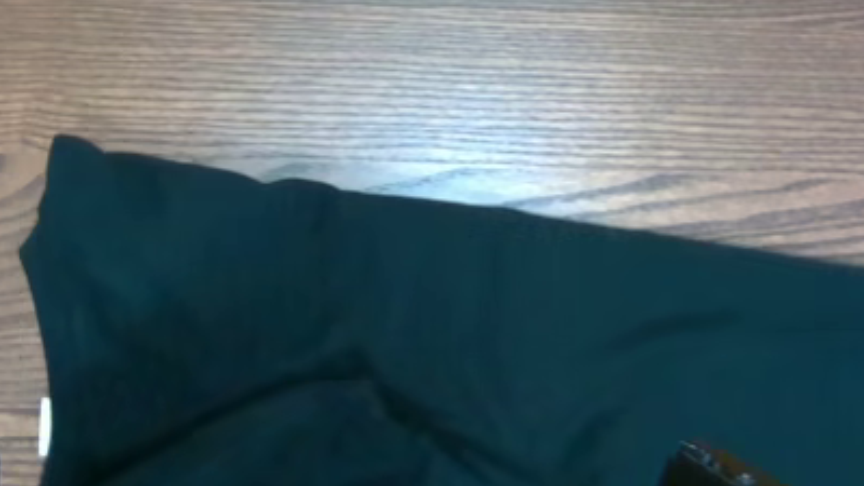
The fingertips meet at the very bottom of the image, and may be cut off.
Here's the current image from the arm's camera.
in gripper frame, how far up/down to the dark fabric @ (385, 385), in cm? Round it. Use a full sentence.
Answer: The gripper's vertical error to the dark fabric @ (385, 385), expressed in its own frame, is 14 cm down.
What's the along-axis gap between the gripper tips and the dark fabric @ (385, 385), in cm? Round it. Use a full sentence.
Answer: Ignoring sideways offset, the dark fabric @ (385, 385) is ahead of the fingertips along the approach axis by 19 cm.
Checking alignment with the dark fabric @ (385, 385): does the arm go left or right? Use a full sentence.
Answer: With the gripper as reference, the dark fabric @ (385, 385) sits to the right.
